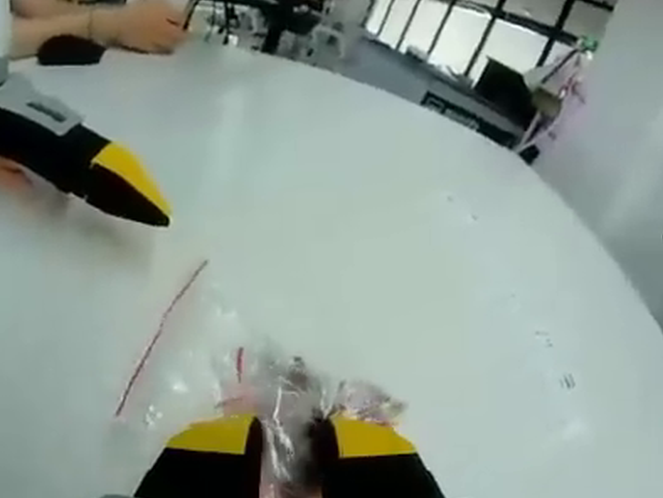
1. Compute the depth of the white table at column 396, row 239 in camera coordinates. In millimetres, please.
282 millimetres
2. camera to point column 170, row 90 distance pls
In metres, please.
0.350 metres
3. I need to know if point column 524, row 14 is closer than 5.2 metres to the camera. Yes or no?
yes
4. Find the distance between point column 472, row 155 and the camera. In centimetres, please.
65.9 centimetres
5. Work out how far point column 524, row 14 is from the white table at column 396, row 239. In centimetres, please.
417.6 centimetres
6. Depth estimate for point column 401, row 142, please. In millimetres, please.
504 millimetres
